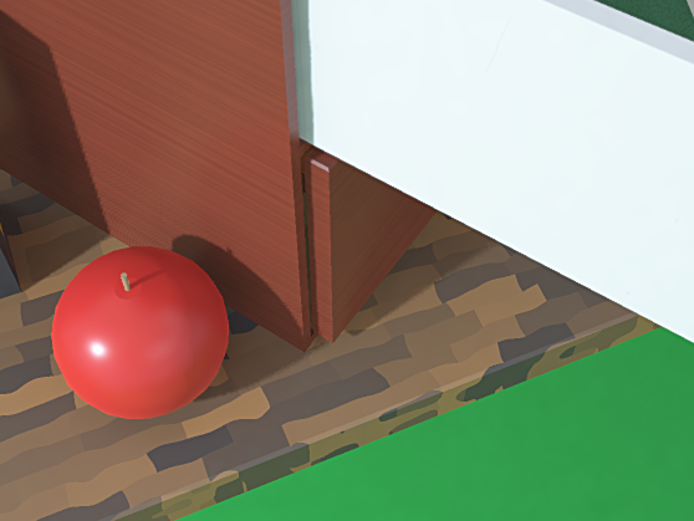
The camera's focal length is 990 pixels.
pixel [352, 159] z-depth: 15 inches.
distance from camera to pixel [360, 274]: 19 inches.
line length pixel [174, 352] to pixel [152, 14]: 6 inches.
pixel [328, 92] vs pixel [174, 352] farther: Pixel [174, 352].
